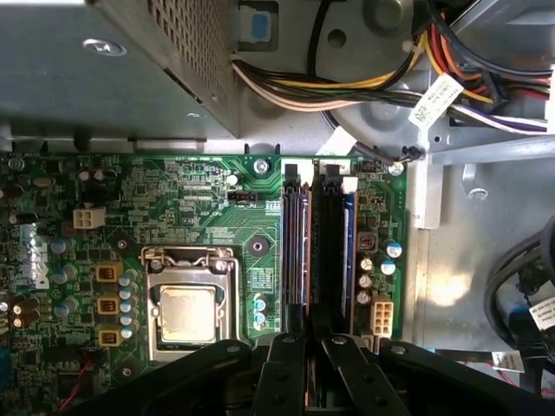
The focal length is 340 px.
1. Name the side of the pale power connector where the CPU socket isn't, right or left.
right
2. If the pale power connector is the target, which direction of camera turn would correct the aim, right or left?
right
3. If every pixel's x were replaced by width minus x, which side would the CPU socket land on, right or left?
right
